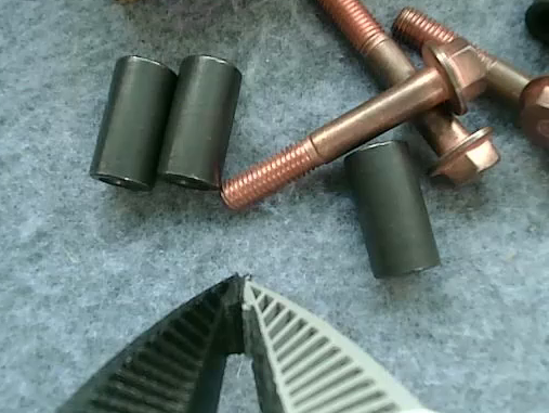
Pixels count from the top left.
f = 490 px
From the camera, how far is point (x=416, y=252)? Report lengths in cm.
12.5 cm
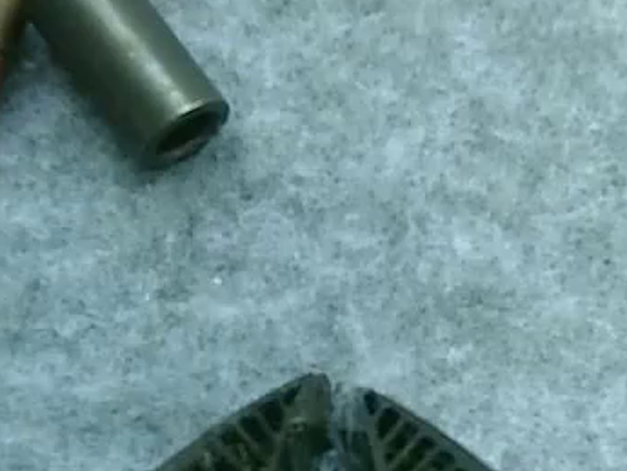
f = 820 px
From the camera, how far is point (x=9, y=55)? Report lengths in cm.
14.7 cm
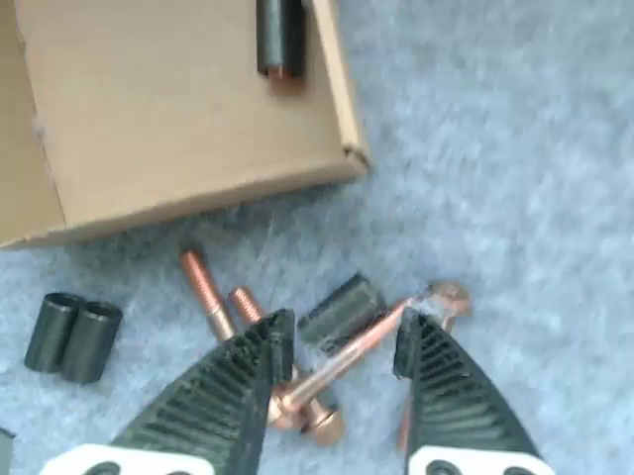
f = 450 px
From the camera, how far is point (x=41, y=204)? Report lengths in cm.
20.3 cm
